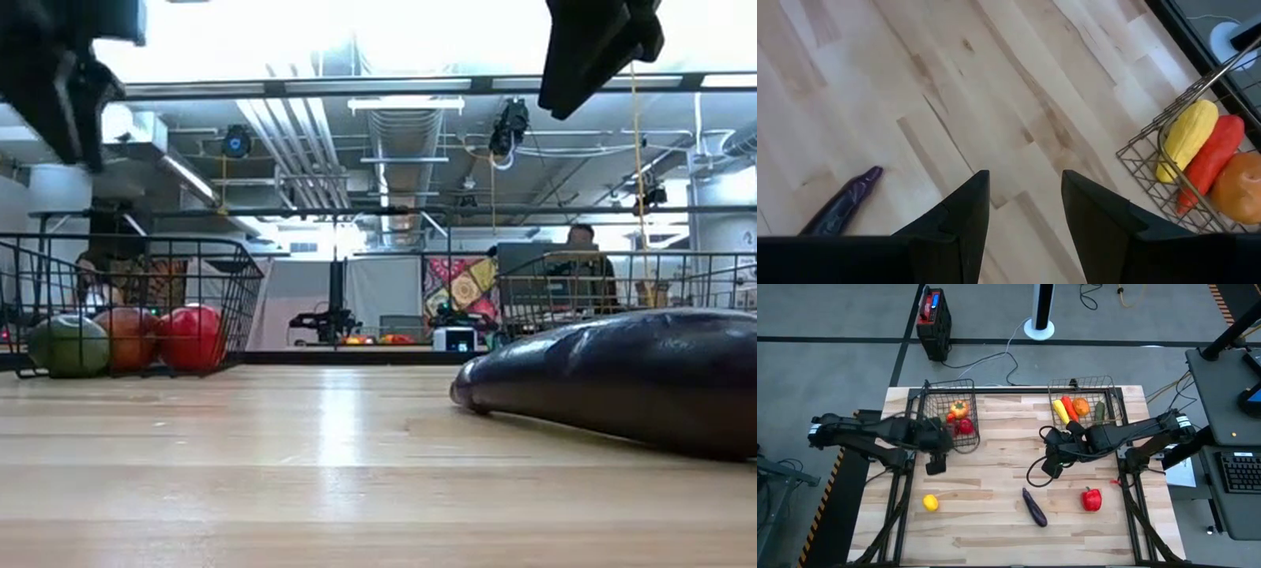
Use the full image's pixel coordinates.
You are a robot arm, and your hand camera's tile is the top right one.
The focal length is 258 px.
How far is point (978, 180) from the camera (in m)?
0.095
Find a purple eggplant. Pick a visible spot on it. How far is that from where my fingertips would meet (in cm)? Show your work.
Where the fingertips would meet: at (1033, 185), depth ≈ 10.9 cm
Purple eggplant: at (842, 202), depth ≈ 25.9 cm
Ahead = object depth - fingertip depth = 25.9 - 10.9 = 15.0 cm
Right of the fingertips ≈ -17.9 cm
Down from the fingertips ≈ 4.4 cm
Total distance = √(ahead² + right² + down²) = √(15.0² + (-17.9)² + 4.4²) = 23.8 cm
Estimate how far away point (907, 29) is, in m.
0.333
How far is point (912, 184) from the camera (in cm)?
29.7
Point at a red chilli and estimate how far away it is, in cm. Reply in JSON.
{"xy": [1212, 154], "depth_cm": 32.5}
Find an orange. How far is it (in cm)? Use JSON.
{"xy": [1238, 187], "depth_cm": 29.8}
